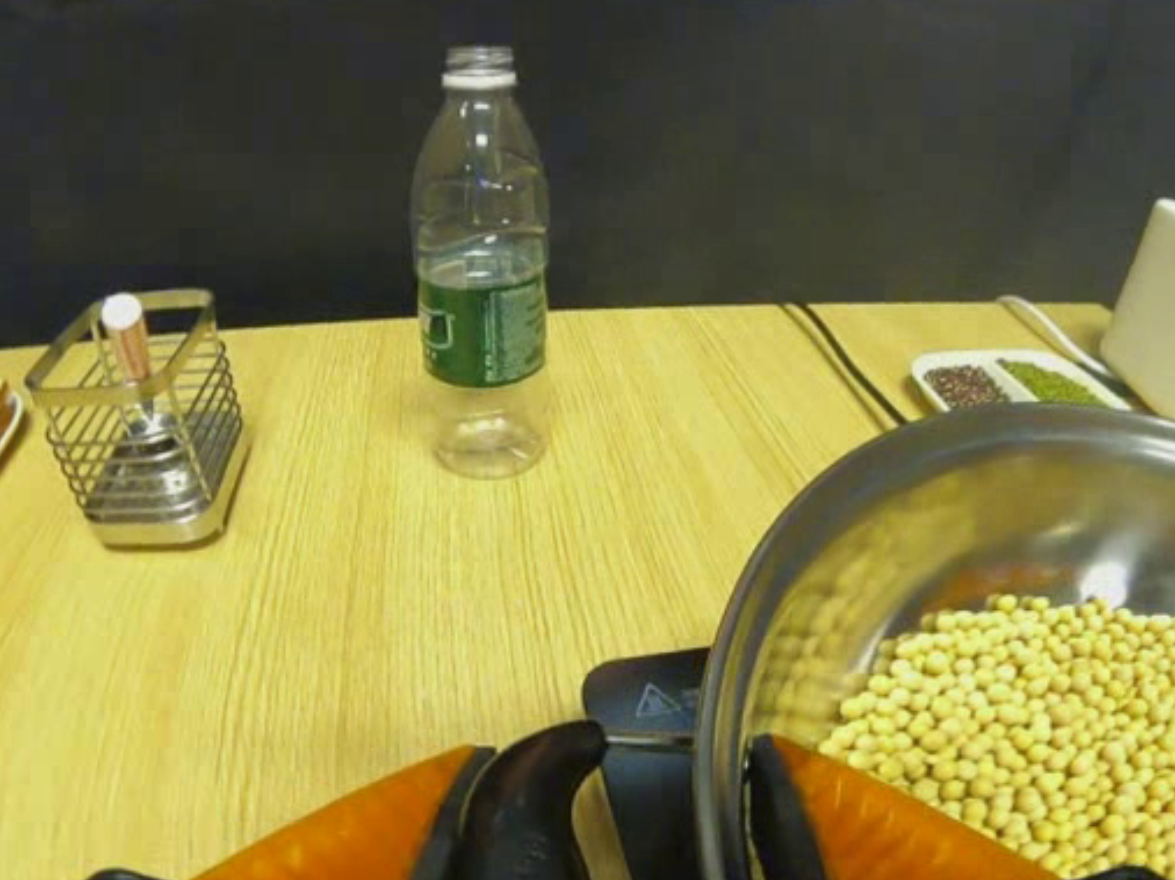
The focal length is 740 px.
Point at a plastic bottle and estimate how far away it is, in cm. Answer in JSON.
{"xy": [474, 193], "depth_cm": 30.5}
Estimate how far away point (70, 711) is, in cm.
23.0
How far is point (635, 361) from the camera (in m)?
0.533
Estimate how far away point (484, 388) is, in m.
0.358
